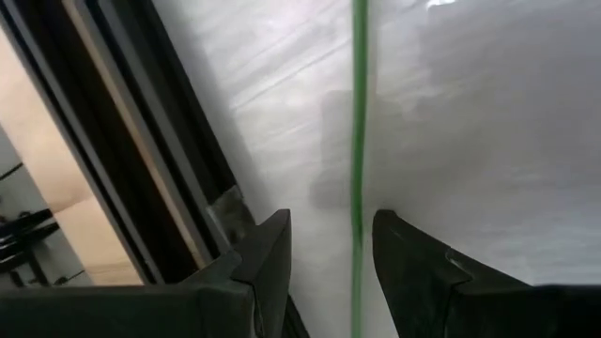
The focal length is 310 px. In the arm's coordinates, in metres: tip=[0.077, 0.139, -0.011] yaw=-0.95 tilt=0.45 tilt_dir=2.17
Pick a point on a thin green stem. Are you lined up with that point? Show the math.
Thin green stem: pixel (358, 149)
Spot straight below the gripper: (339, 216)
Error right in the picture ≈ 0.006 m
Error up in the picture ≈ 0.027 m
Picture right, in the arm's axes = (cos(yaw), sin(yaw)) = (cos(-0.95), sin(-0.95)) = (0.582, -0.813)
Picture up, in the arm's axes = (-sin(yaw), cos(yaw)) = (0.813, 0.582)
Move = error right × picture right + error up × picture up = 0.006 × (0.582, -0.813) + 0.027 × (0.813, 0.582) = (0.025, 0.011) m
Goal = tip + move = (0.077, 0.139) + (0.025, 0.011) = (0.102, 0.150) m
Length of the move = √(0.025² + 0.011²) = 0.027 m
Lined up (within 0.02 m)? 0.027 ≥ 0.02, so no
